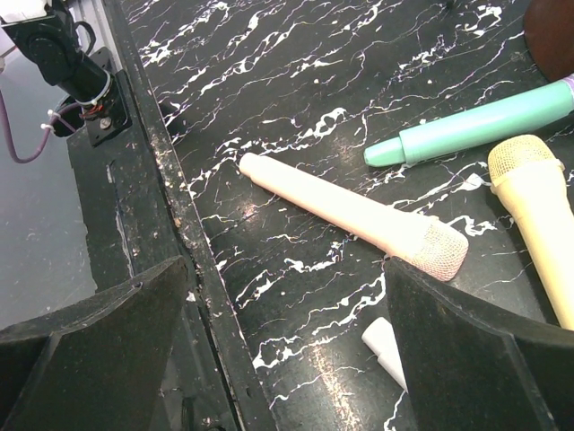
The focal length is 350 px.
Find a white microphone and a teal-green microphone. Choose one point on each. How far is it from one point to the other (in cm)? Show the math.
White microphone: at (417, 238), depth ~ 26.6 cm
Teal-green microphone: at (518, 114), depth ~ 28.7 cm
Offset in the image plane ~ 13.7 cm
Depth offset = 28.7 - 26.6 = 2.1 cm
Straight-line distance = sqrt(offset in the image plane**2 + depth offset**2) = sqrt(13.7**2 + 2.1**2) = 13.9 cm
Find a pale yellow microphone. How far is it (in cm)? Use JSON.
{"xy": [526, 174], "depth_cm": 25.6}
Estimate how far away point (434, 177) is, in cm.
32.6
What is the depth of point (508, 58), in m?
0.34
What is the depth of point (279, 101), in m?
0.42
